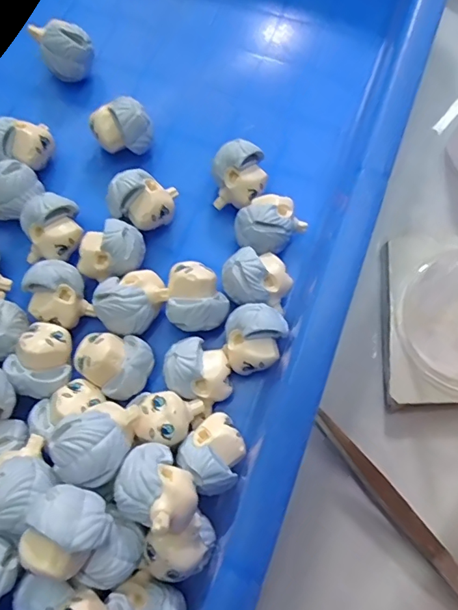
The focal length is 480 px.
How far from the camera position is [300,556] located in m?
0.176

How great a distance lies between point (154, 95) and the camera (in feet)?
0.764

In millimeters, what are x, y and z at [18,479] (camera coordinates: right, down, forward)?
(-66, 54, 149)

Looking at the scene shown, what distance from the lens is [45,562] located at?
132mm

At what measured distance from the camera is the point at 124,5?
250 mm

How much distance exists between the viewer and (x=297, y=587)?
0.172m

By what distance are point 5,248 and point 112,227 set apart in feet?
0.184

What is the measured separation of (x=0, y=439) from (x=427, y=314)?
17.0 centimetres

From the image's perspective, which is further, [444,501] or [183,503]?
[444,501]

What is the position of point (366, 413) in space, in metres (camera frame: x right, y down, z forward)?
(0.056, 0.044, 0.194)

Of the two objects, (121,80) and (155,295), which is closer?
(155,295)

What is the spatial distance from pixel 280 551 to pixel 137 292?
4.33 inches

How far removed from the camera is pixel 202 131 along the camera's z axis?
227 millimetres

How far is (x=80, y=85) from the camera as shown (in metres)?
0.235

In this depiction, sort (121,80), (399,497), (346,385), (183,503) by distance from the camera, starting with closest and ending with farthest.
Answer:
(183,503) < (399,497) < (346,385) < (121,80)

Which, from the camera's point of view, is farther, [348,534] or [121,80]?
[121,80]

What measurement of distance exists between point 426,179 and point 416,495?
0.140m

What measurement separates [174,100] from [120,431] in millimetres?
159

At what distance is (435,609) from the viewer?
0.564 feet

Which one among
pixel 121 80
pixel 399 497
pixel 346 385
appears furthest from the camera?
pixel 121 80

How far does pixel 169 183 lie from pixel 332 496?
0.152 m

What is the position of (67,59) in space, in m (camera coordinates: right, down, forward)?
(-0.075, -0.114, 0.221)

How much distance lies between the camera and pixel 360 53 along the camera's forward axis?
23.6 cm
